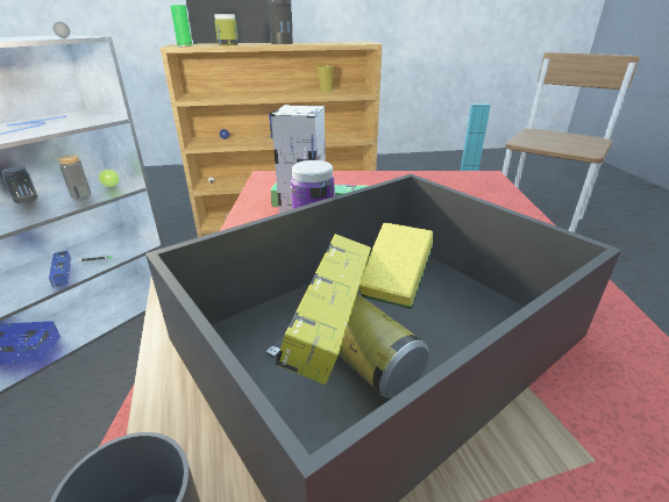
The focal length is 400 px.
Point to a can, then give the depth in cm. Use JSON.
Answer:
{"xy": [382, 350], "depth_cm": 37.9}

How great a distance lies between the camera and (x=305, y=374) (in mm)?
328

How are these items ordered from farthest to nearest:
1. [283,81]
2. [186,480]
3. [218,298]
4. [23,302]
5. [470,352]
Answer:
[283,81] > [23,302] > [218,298] > [470,352] > [186,480]

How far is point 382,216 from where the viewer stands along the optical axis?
616mm

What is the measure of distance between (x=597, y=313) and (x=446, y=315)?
7.80 inches

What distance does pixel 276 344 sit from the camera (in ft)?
1.509

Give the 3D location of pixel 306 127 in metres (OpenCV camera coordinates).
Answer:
(-0.043, -0.192, 0.626)

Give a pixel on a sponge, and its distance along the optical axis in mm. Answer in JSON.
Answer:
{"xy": [397, 265], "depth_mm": 442}

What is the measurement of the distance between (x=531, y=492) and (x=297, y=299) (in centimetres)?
33.0

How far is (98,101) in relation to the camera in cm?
140.3

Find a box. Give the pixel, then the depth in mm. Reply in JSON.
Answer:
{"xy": [325, 312], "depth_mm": 346}

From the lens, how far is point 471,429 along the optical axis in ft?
1.183

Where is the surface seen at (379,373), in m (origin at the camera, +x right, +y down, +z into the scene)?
(0.042, 0.114, 0.373)

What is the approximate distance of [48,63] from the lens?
1.341 m

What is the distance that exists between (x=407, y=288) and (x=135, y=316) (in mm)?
1456

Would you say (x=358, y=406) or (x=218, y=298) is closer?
(x=358, y=406)

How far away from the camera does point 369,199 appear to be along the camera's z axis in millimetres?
583

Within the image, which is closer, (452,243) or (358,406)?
(358,406)

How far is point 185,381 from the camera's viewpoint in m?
0.426

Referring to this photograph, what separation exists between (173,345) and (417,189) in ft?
1.322
